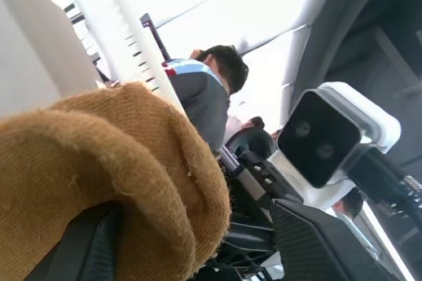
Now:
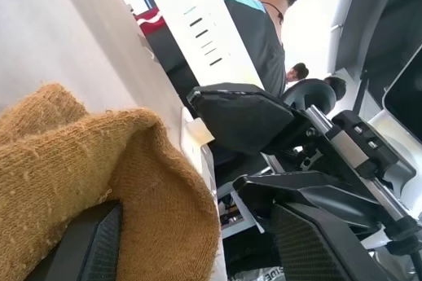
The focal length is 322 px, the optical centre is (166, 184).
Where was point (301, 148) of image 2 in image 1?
hidden
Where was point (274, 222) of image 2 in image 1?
on the gripper
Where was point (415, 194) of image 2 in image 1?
hidden
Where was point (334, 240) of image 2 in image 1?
on the gripper
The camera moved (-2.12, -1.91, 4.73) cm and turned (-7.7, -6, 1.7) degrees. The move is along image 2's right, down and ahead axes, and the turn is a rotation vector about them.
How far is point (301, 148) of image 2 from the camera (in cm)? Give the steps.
In image 1: hidden, so can't triangulate
Depth by eye ≈ 15.7 cm
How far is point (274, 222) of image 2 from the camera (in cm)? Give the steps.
In image 1: it moves with the camera, so can't triangulate
Depth by eye ≈ 9.9 cm
